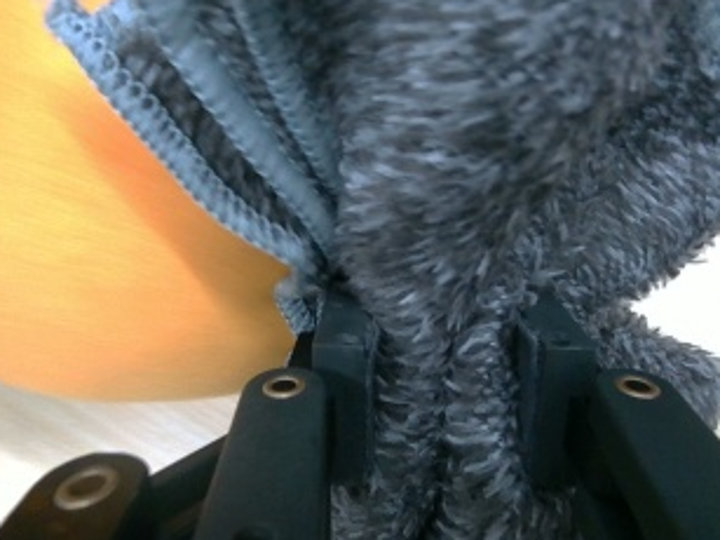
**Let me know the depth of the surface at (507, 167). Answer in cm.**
7.4

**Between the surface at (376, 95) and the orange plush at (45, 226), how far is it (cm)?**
5.7

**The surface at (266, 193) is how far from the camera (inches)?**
3.2

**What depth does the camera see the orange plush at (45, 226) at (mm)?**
84

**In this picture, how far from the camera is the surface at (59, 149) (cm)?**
9.3

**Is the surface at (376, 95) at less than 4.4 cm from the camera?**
No

